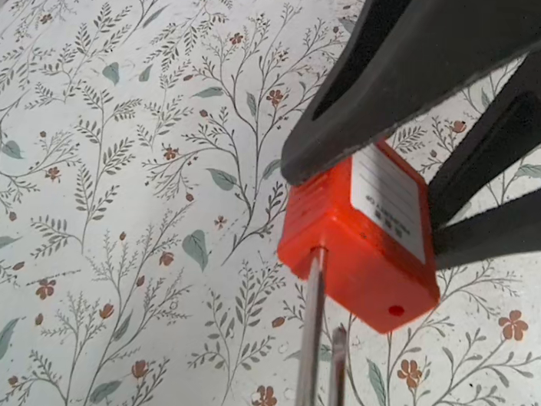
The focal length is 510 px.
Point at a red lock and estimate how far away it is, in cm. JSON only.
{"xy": [361, 209], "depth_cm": 12.2}
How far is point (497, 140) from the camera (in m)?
0.155
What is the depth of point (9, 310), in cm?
40.8
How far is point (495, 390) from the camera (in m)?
0.318
